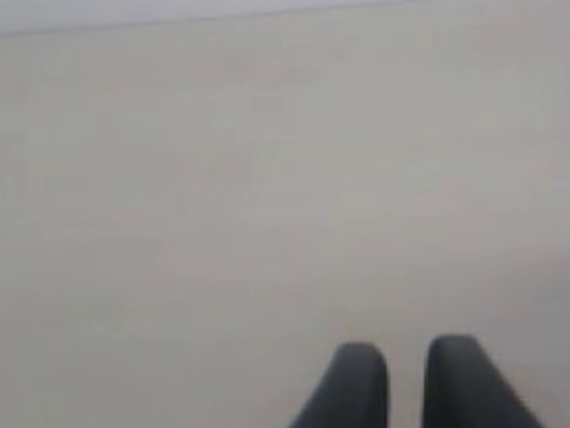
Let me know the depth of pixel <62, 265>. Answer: 46.2 centimeters.
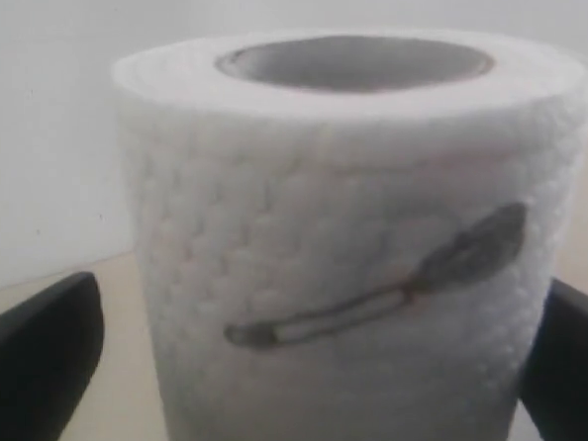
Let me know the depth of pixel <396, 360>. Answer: 6.8 centimeters.
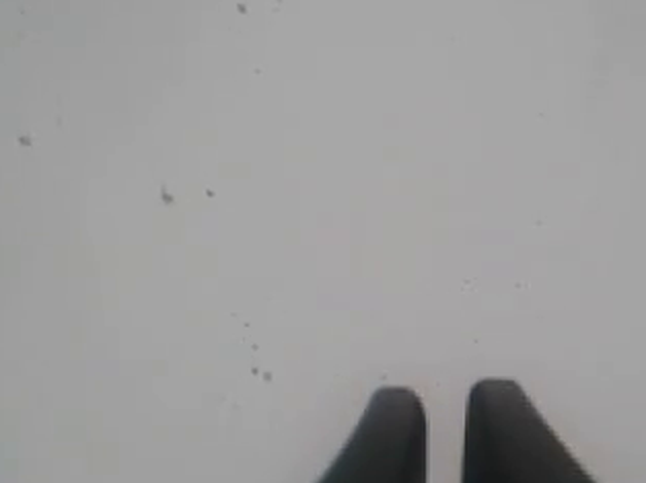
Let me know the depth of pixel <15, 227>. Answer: 66.4 centimeters.
